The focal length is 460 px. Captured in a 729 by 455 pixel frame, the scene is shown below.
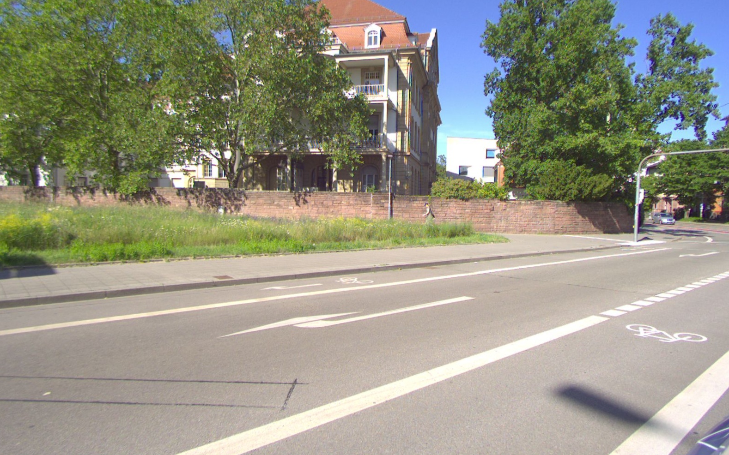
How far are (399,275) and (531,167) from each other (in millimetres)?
26253

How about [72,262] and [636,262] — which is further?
[636,262]

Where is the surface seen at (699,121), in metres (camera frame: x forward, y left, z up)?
(30.33, -21.48, 6.61)

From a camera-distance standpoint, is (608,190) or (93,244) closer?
(93,244)

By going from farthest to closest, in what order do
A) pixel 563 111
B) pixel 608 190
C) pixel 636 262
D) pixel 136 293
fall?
pixel 608 190, pixel 563 111, pixel 636 262, pixel 136 293

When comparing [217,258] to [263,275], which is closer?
[263,275]

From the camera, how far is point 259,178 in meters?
45.4

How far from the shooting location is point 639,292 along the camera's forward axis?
30.7ft

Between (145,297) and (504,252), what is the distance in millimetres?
12832

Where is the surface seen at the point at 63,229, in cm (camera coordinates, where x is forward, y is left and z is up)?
(1151, 779, -4)

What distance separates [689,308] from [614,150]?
2766cm

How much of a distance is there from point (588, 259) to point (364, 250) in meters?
7.90

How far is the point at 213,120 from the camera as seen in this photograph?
3196 centimetres

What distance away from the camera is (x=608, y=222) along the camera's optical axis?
35.4 m

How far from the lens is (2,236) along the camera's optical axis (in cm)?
1039

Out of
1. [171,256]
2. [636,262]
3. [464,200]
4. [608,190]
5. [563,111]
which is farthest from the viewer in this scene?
[608,190]

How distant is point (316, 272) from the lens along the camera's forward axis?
432 inches

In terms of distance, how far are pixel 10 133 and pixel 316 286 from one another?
4001cm

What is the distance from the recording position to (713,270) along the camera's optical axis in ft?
44.8

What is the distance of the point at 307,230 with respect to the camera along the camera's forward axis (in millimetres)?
16542

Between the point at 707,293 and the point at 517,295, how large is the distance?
4.05m

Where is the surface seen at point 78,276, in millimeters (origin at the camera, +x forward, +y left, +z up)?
(8841, 5644, -924)

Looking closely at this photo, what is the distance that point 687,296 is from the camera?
9017 mm
